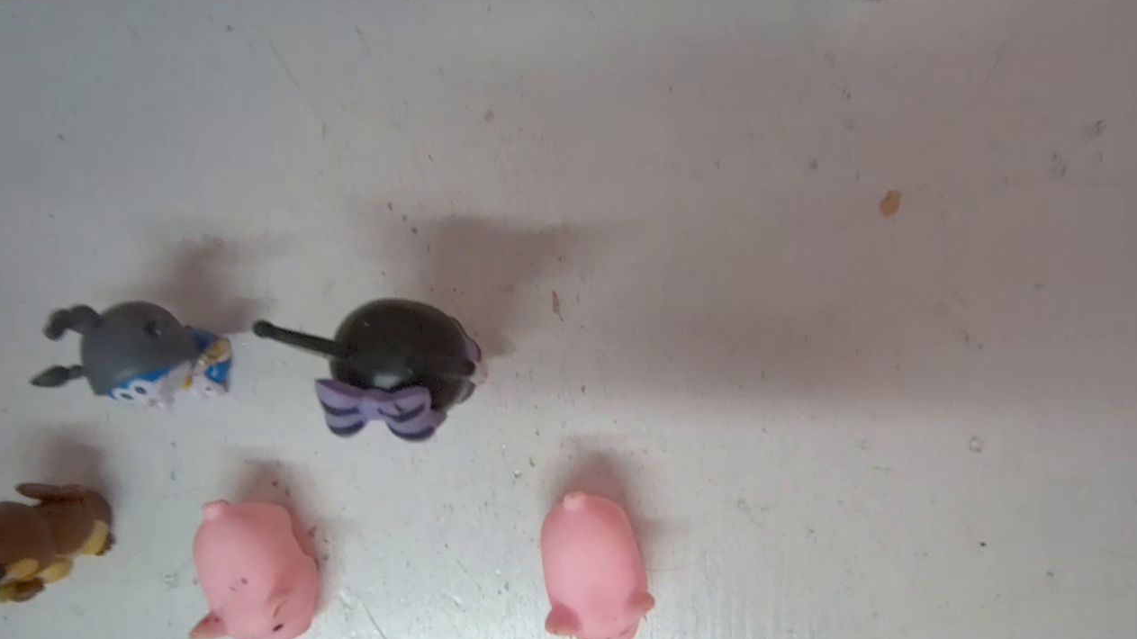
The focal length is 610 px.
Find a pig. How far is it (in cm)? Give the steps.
Location: (593, 574)
Opposite edges: (544, 573), (646, 567)
Span in pixels = sqrt((646 - 544)**2 + (573 - 567)**2) = 102 px
Actual span ~ 3.2 cm
Depth = focal length * actual span / span in pixels = 610 * 3.2 / 102 = 19.1 cm
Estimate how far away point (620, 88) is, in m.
0.200
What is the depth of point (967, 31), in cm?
19.2
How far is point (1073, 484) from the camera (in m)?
0.195
